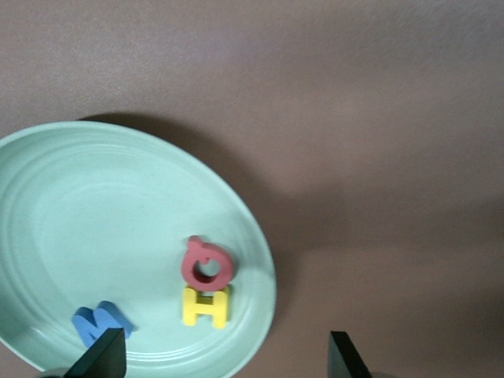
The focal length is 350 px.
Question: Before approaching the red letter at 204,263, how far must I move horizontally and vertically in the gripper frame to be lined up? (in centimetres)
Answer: 1.8 centimetres to the left / 2.9 centimetres up.

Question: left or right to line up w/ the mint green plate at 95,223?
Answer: Left.

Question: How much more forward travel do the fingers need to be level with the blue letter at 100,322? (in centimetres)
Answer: 7.7 centimetres.

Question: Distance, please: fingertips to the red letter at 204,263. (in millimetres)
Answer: 64 millimetres.

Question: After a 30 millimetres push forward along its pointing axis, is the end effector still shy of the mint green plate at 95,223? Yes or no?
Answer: Yes.

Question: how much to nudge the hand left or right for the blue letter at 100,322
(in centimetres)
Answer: 9.5 centimetres to the left.

